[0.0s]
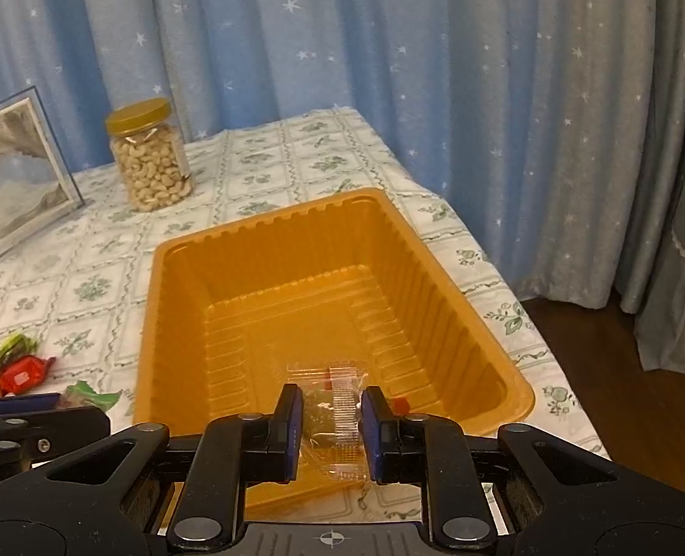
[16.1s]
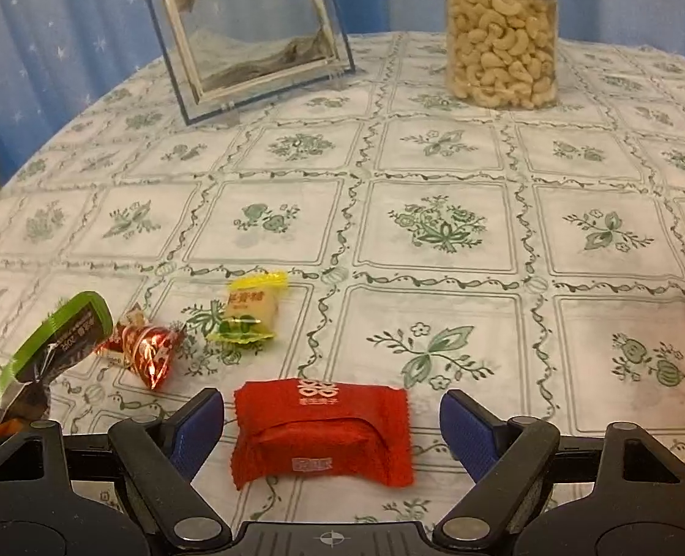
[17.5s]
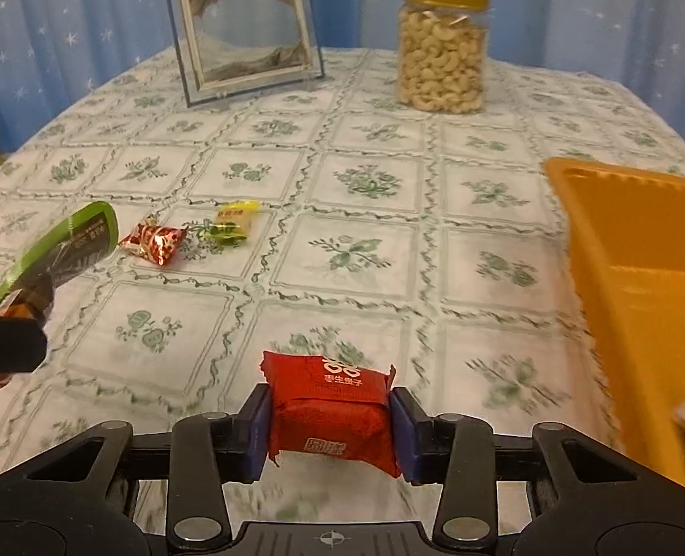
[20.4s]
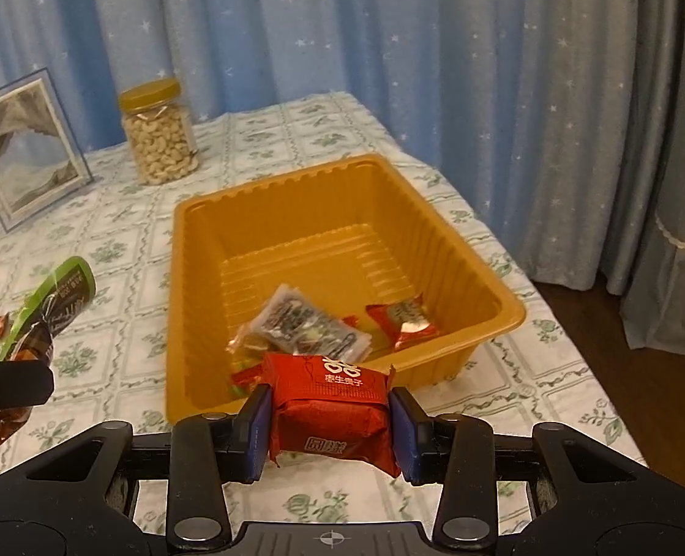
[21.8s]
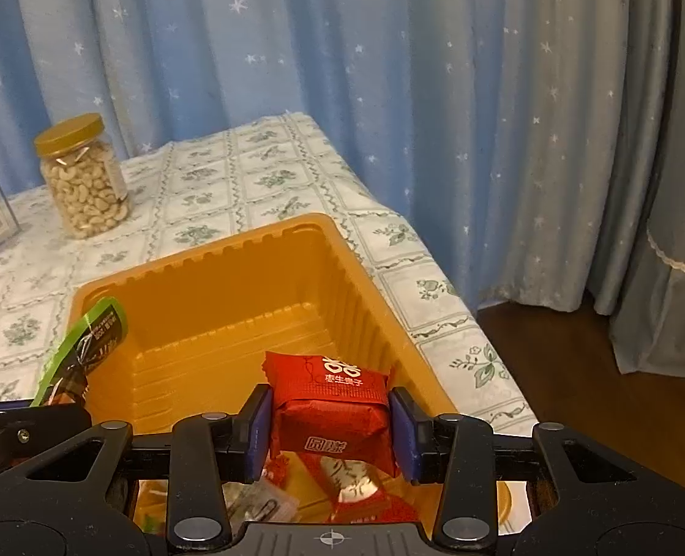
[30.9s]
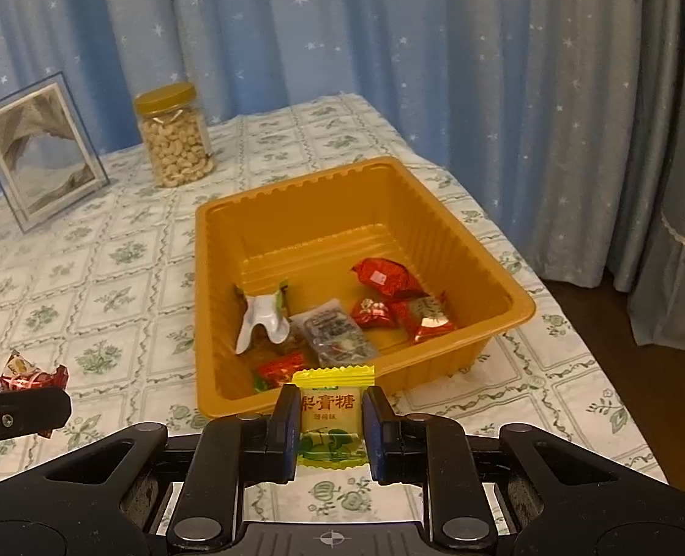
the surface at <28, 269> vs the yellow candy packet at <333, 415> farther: the surface at <28, 269>
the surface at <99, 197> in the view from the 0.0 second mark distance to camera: 65.9 centimetres
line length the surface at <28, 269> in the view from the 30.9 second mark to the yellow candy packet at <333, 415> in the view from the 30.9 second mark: 57.3 centimetres
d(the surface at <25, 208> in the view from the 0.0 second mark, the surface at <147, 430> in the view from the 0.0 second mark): 65.3 centimetres
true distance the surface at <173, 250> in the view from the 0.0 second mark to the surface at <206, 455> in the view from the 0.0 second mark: 33.4 centimetres
